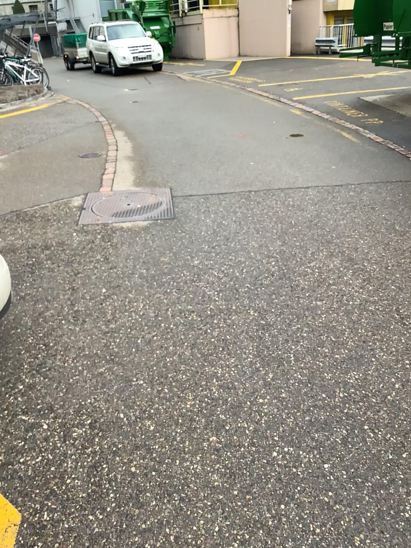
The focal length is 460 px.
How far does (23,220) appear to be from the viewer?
402 cm

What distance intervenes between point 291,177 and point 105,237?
84.1 inches

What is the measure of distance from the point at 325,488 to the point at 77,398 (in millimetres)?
1127

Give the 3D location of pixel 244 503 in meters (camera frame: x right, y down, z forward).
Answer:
(0.14, 0.83, 1.62)

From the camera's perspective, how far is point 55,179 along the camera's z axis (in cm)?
494

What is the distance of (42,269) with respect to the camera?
126 inches

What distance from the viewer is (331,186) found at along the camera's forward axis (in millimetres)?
4512

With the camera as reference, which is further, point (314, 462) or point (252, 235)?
point (252, 235)

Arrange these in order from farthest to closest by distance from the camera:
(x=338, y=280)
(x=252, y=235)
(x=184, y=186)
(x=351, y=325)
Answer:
(x=184, y=186) → (x=252, y=235) → (x=338, y=280) → (x=351, y=325)

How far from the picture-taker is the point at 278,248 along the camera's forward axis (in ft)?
11.1

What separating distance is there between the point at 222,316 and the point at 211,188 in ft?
7.30

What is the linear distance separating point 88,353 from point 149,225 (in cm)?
168

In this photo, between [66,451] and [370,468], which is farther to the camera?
[66,451]

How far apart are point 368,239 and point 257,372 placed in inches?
68.5

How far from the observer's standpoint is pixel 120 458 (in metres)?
1.80

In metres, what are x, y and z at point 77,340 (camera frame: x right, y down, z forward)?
(-0.69, 0.39, 2.48)

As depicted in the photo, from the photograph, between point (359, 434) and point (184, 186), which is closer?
point (359, 434)

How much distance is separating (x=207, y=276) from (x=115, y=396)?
1179 millimetres

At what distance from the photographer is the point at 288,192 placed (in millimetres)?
4422

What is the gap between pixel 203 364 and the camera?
228cm

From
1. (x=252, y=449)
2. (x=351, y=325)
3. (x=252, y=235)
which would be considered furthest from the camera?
(x=252, y=235)

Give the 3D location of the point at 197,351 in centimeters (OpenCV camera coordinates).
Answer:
(-4, 43, 237)

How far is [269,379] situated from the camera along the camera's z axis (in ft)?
7.14
